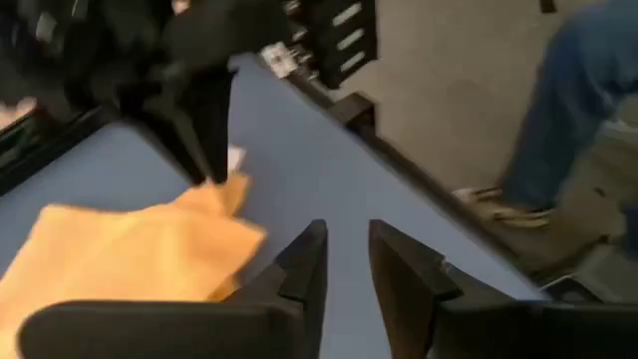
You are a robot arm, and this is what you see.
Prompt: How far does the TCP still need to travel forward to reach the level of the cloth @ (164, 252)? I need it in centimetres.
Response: The cloth @ (164, 252): 11.5 centimetres.

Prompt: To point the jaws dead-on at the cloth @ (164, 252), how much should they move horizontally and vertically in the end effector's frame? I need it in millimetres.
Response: It's 130 millimetres to the left and 79 millimetres down in the gripper's frame.

